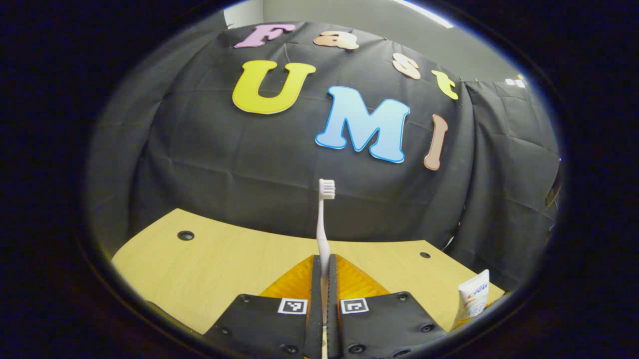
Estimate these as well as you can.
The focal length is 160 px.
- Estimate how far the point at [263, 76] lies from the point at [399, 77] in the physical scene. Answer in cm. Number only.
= 68.5
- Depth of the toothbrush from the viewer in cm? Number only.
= 13.2
